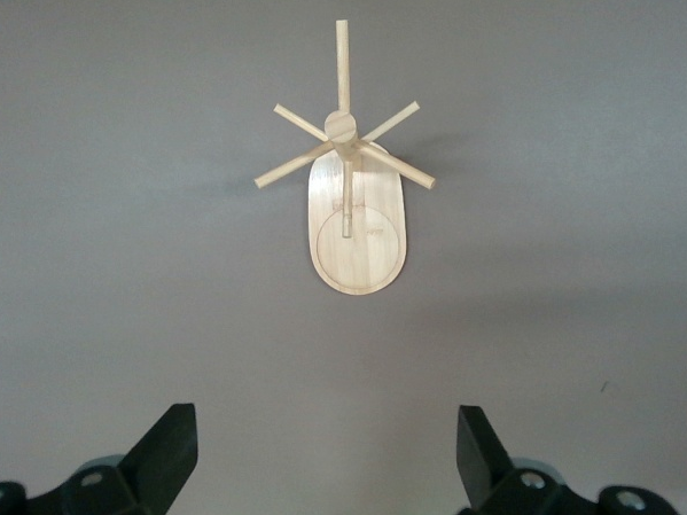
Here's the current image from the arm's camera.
Pixel <572, 260> is at a depth of 25 inches.
Looking through the camera, pixel <149, 414> is about 27 inches away.
From the lens, pixel <384, 61> is about 24 inches away.
The Euclidean distance from pixel <602, 16> to pixel <457, 340> measures 19 inches.
The distance between the lens and pixel <208, 231> is 26 inches.
